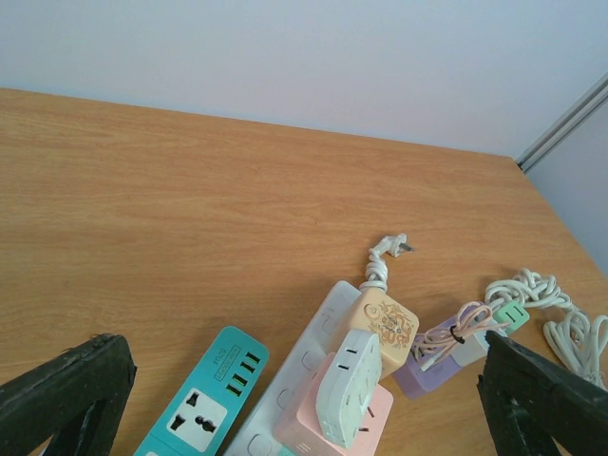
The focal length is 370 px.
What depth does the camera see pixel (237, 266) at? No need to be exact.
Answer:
405 millimeters.
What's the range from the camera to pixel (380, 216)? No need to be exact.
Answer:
539 millimeters.
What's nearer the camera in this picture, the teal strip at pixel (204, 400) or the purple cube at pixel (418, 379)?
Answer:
The teal strip.
